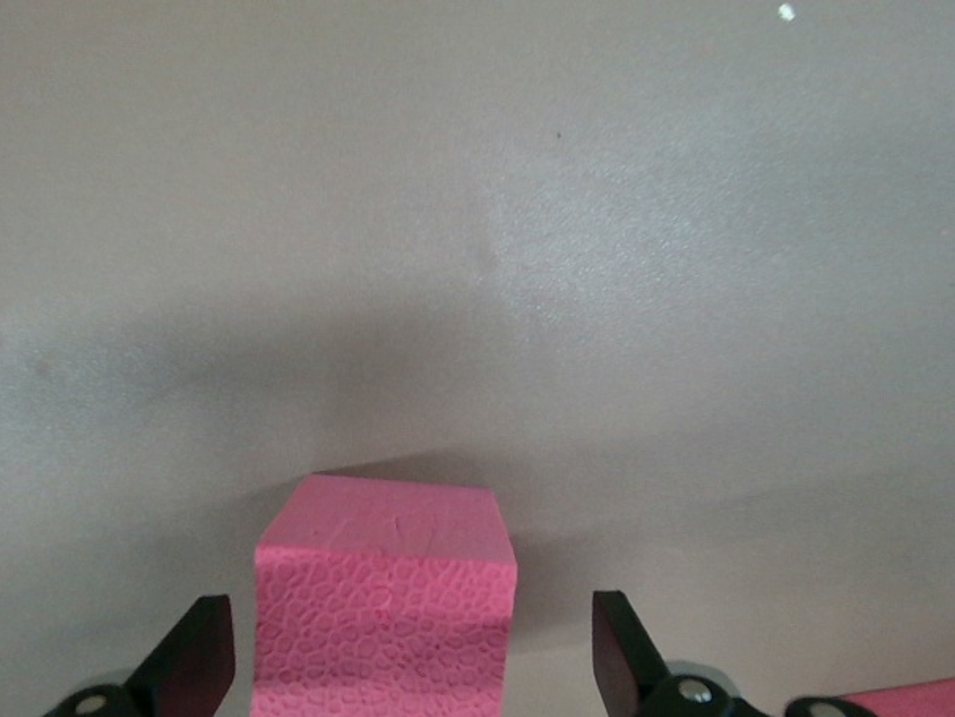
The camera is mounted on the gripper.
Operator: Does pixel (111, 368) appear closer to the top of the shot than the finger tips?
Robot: Yes.
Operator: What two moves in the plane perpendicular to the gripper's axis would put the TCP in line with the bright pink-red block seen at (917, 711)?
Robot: Right: 6.4 inches and down: 2.0 inches.
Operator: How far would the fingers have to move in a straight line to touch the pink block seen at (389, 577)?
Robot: Roughly 1.2 inches.
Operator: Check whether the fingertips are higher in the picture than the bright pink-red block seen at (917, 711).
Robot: Yes.
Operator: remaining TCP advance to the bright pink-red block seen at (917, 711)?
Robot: Roughly 1.1 inches.
